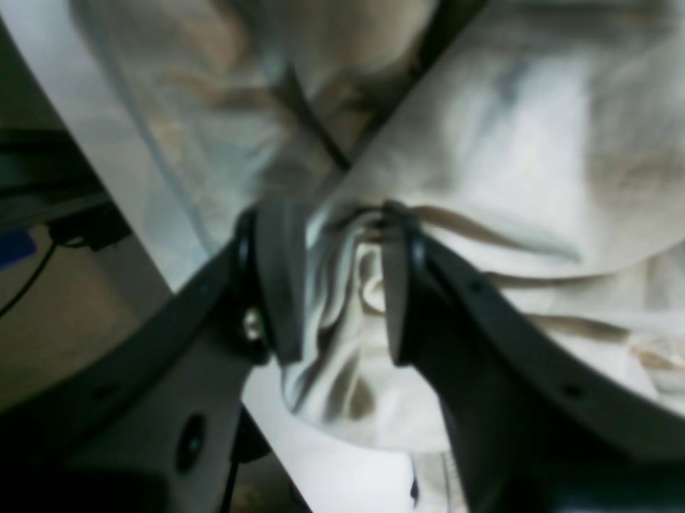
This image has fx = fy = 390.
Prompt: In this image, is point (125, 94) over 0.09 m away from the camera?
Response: yep

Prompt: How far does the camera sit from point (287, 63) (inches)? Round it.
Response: Approximately 6 in.

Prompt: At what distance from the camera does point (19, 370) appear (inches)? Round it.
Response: It's 40 in away.

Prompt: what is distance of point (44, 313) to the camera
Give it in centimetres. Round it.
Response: I'd say 96 cm.

